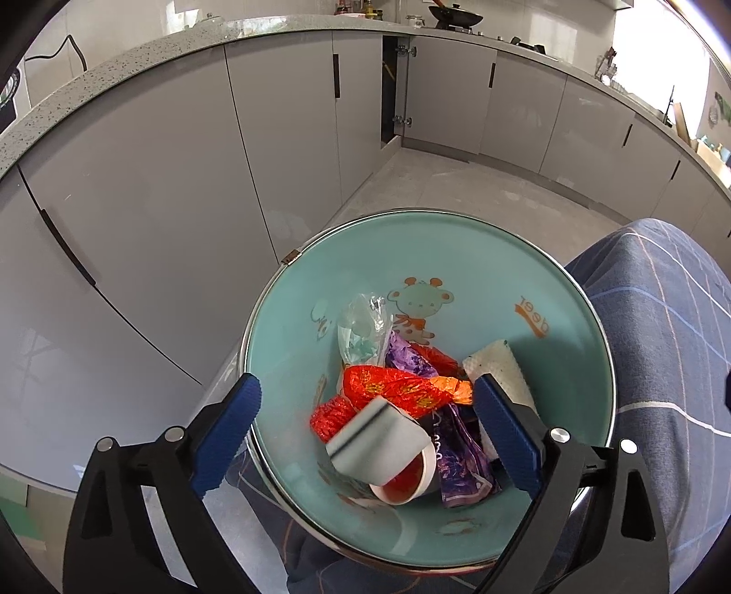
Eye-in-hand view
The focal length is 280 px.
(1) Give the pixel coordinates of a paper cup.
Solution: (411, 485)
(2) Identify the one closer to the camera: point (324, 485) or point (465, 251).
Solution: Point (324, 485)
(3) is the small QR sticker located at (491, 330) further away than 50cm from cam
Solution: No small QR sticker visible
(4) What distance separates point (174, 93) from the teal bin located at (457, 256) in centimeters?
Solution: 47.3cm
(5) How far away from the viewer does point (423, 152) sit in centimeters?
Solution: 151.2cm
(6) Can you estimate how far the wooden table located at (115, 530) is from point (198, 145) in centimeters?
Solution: Not visible
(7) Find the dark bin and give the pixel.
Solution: No dark bin in view
